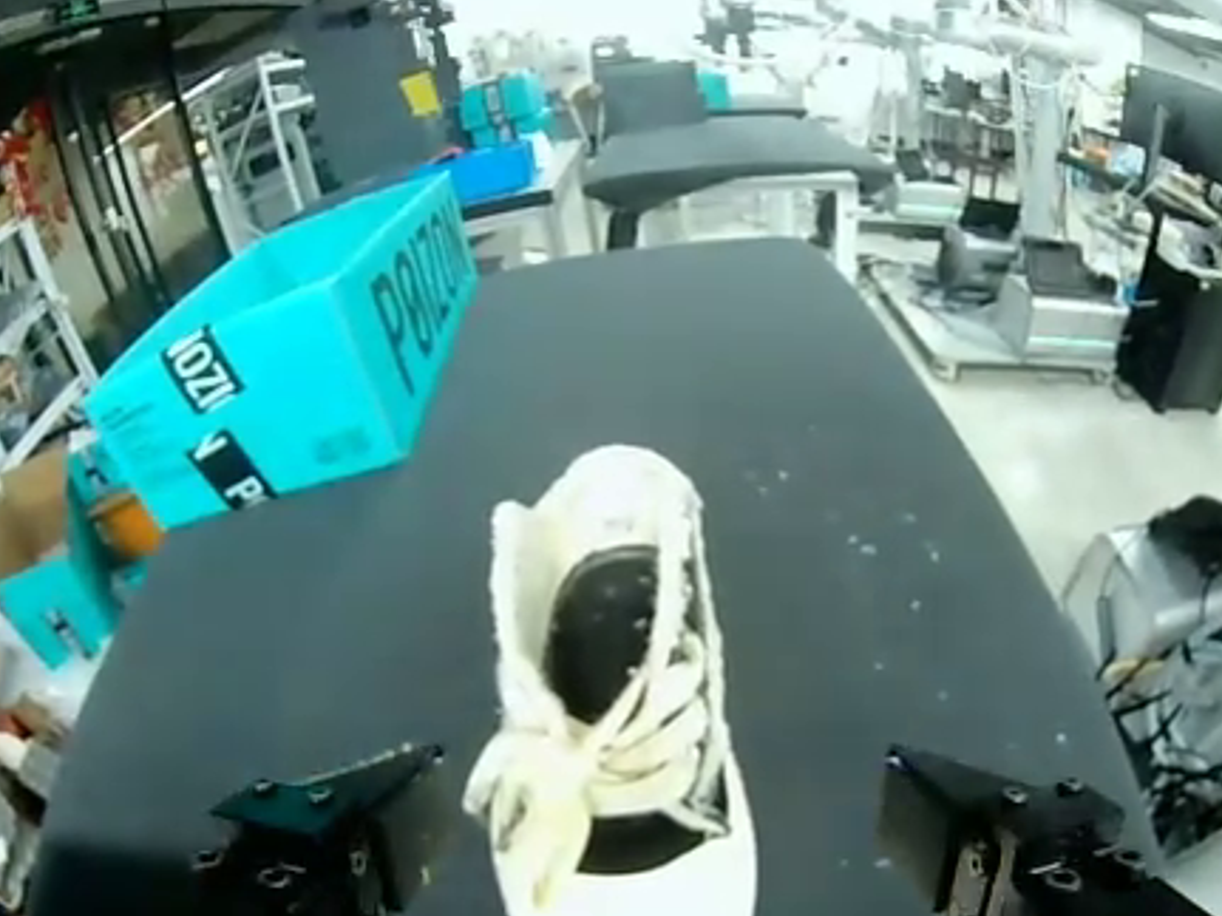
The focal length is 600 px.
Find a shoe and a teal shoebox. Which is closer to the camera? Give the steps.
Shoe: at (605, 789), depth ≈ 17.0 cm
Teal shoebox: at (290, 375), depth ≈ 35.2 cm
Comparison: 17.0 < 35.2
Answer: shoe
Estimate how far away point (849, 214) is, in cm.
119.4
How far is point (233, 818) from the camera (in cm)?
6.0
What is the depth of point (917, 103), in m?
2.763
